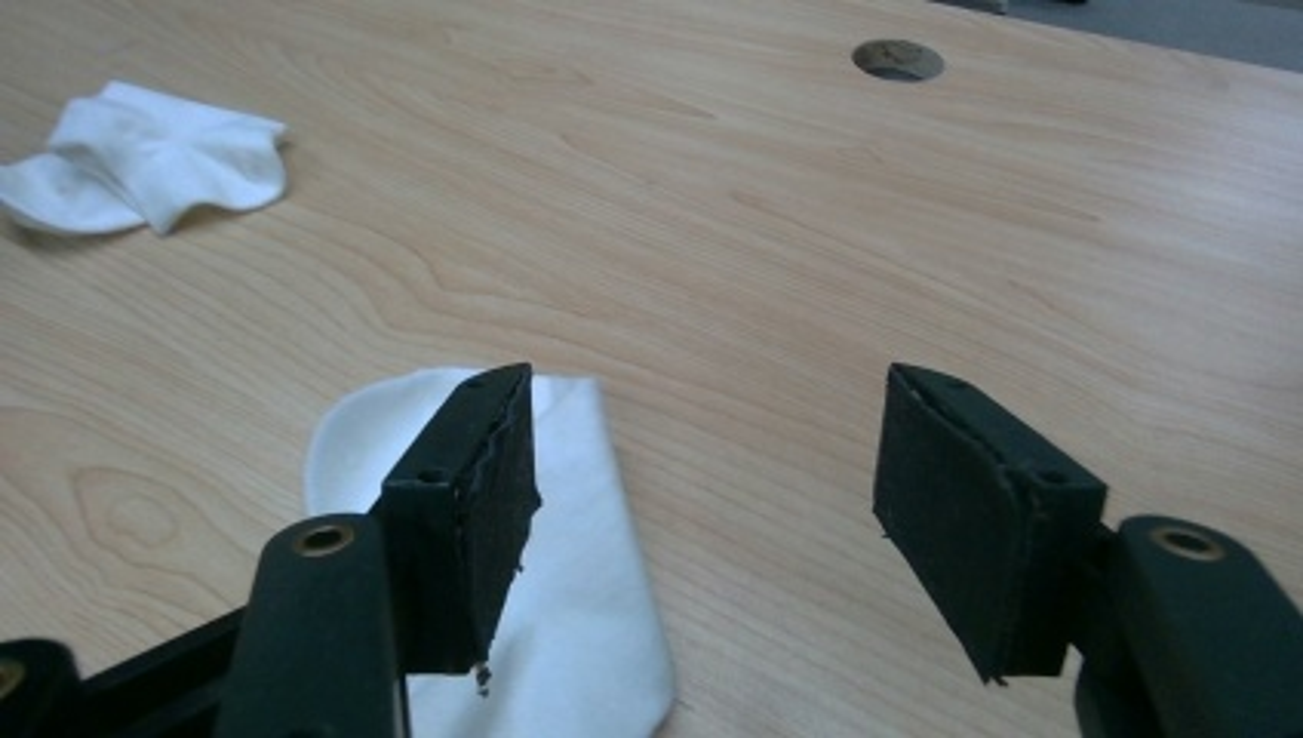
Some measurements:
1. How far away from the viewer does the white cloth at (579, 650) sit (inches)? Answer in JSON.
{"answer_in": 6.1}
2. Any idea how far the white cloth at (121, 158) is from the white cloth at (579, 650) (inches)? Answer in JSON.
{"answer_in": 11.1}
